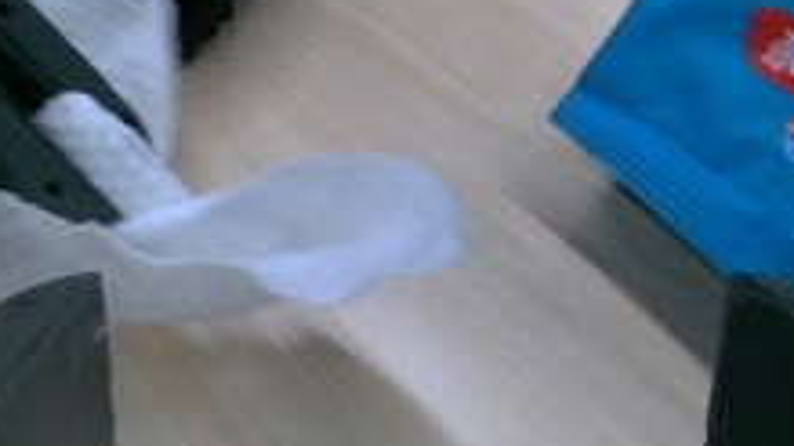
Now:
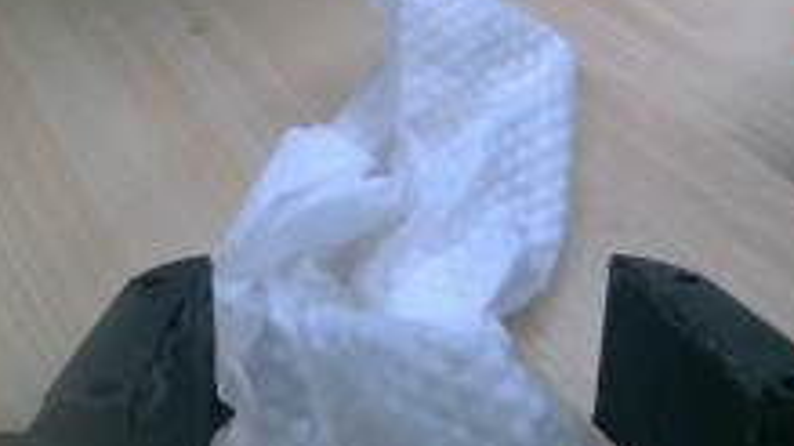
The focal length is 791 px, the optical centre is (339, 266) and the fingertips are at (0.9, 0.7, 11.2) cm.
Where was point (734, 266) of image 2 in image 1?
[488, 292]
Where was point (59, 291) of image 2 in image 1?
out of view
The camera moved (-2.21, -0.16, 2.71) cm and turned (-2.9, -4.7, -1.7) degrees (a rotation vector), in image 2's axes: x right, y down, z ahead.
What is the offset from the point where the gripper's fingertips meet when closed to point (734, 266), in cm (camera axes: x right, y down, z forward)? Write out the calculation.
Same point in image 1: (488, 292)
Lens distortion: small
With the camera's turn undone = (488, 292) rotated by (2.9, 4.7, 1.7) degrees = (556, 258)
Parallax in x = 556 - 734 = -178 px
Pixels from centre = 556 - 339 = 217 px
Depth = (focal length * move right - pixels from centre * move ahead) / parallax = (791 * (-2.21) - 217 * 2.71) / (-178) = (-1748.11 - 588.07) / (-178) = -2336.18 / (-178) = 13.1 cm
Right of the camera = (x - centre x) * depth / focal length = (734 - 339) * 13.1 / 791 = 6.5 cm
Down from the camera = (y - centre y) * depth / focal length = (266 - 266) * 13.1 / 791 = 0.0 cm
From the fingertips = (right, down, depth) - fingertips = (6.5, 0.0, 13.1) - (0.9, 0.7, 11.2) = (5.6, -0.7, 1.9) cm
Is that point where the fingertips would close? no
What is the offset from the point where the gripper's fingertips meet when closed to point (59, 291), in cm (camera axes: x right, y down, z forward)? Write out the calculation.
Same point in image 1: out of view, so can't triangulate
Estimated depth: about 15.4 cm
Right of the camera = (x - centre x) * depth / focal length = (59 - 339) * 15.4 / 791 = -5.5 cm
Down from the camera = (y - centre y) * depth / focal length = (291 - 266) * 15.4 / 791 = 0.5 cm
From the fingertips = (right, down, depth) - fingertips = (-5.5, 0.5, 15.4) - (0.9, 0.7, 11.2) = (-6.4, -0.2, 4.2) cm
Is that point where the fingertips would close? no
